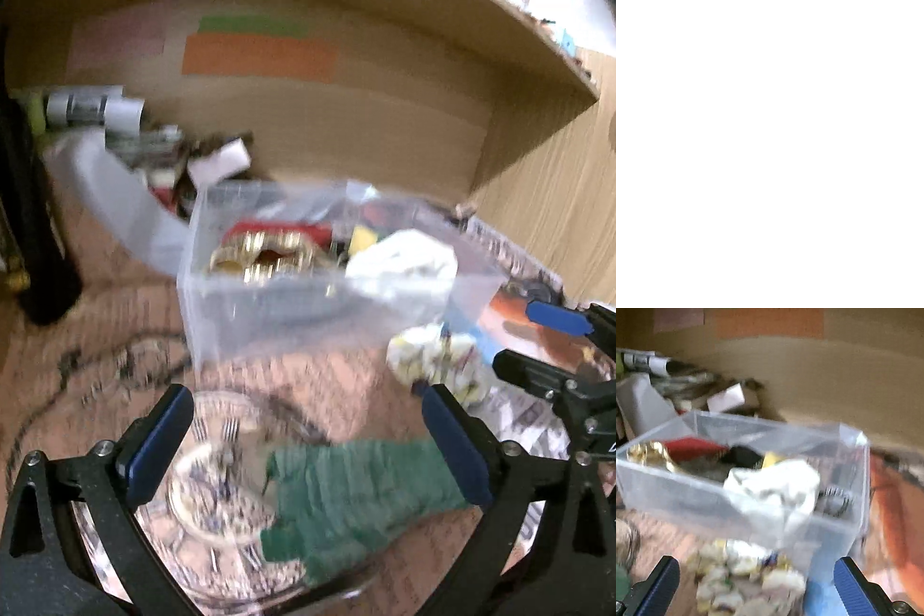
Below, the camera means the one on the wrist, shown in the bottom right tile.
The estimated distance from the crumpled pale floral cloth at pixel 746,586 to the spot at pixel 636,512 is 0.17 m.
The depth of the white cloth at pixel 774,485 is 0.20 m.
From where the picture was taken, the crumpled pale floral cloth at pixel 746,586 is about 0.16 m away.
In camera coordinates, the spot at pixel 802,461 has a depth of 0.22 m.
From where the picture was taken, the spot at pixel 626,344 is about 0.46 m away.
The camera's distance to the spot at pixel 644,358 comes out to 0.34 m.
